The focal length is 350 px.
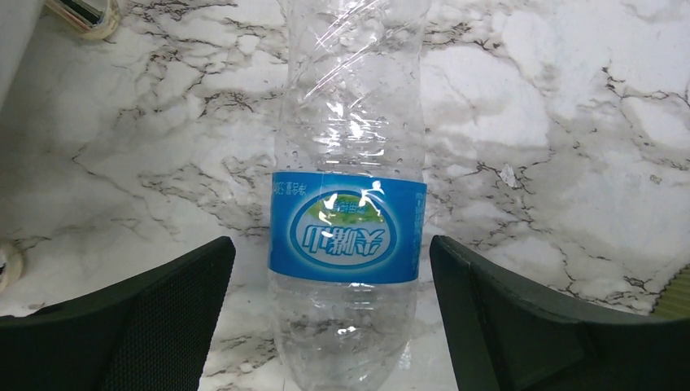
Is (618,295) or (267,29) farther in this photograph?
(618,295)

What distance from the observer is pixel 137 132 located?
174 mm

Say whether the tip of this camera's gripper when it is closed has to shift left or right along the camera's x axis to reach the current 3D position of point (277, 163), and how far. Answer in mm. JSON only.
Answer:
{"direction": "left", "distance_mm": 29}

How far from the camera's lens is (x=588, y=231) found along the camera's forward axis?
19.9 centimetres

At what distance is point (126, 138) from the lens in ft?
0.568

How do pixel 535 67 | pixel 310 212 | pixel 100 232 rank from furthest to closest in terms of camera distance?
pixel 535 67 → pixel 100 232 → pixel 310 212

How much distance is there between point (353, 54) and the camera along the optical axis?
18.4 centimetres

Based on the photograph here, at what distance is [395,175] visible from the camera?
187mm

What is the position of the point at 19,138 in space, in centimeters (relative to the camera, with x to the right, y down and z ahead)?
(-15.8, -2.9, 16.8)

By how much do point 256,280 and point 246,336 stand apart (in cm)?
3.0

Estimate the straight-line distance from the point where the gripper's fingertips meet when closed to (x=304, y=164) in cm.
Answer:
5.2

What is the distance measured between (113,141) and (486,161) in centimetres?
19.3

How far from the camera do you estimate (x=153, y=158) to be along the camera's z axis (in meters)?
0.175

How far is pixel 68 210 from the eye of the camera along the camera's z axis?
0.171m

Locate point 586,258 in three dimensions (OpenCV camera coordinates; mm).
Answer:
(136, 33, 199)

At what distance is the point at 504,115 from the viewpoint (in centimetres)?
19.3

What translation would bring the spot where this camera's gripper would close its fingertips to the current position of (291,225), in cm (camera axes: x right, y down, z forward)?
(-1.3, -0.9, -2.1)

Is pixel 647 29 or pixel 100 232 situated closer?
pixel 100 232

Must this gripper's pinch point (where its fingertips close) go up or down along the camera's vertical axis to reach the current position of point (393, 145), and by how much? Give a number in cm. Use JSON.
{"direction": "up", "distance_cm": 4.7}

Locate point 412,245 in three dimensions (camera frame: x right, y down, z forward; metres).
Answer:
(0.024, 0.017, 0.133)

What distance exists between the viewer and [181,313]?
0.102m

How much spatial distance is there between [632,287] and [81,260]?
0.299m

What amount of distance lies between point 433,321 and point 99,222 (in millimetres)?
179

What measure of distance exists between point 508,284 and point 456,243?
4.1cm

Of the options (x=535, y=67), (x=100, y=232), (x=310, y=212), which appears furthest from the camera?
(x=535, y=67)

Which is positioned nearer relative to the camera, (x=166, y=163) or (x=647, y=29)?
(x=166, y=163)

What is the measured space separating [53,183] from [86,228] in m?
0.027
